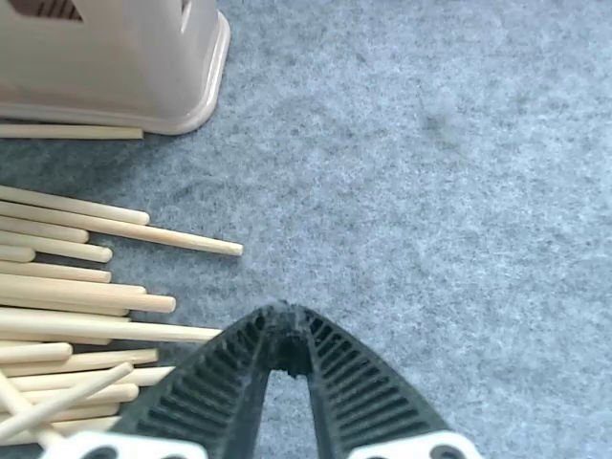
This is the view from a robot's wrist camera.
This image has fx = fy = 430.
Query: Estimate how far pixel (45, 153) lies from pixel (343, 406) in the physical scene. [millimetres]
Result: Close to 168 millimetres.
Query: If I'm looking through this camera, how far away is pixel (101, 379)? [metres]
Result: Roughly 0.135 metres.
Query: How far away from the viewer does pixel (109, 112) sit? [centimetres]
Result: Looks like 18.0 centimetres.
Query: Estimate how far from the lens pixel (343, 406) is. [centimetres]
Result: Close to 8.4 centimetres.
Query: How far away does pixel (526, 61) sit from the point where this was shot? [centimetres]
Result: Maybe 20.9 centimetres.
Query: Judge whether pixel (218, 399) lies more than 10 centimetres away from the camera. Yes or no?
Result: No.
